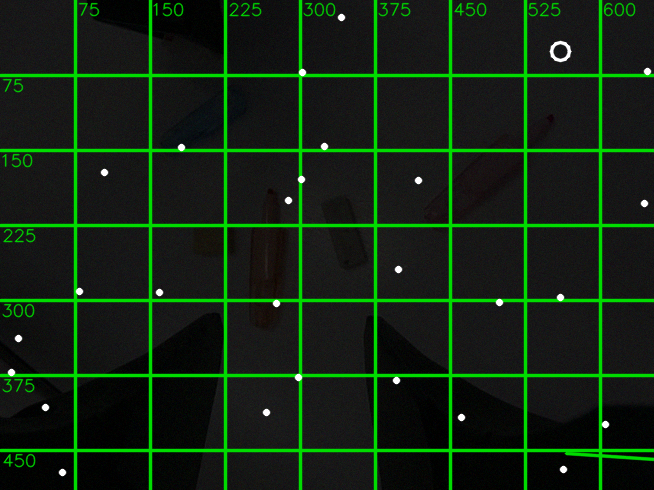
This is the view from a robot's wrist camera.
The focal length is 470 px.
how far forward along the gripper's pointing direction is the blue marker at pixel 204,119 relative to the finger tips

27.4 centimeters

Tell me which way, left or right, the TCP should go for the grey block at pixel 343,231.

Right

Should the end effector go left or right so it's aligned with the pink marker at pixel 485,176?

Right

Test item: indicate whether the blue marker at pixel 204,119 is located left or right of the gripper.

Left

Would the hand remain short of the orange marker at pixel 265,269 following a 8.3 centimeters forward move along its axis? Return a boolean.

True

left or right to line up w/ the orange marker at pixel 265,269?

Left

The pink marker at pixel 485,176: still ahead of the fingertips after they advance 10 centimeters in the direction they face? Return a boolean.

True

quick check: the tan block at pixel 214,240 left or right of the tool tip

Left

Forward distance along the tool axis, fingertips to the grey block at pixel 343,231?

17.5 centimeters

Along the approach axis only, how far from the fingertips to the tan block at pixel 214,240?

18.8 centimeters

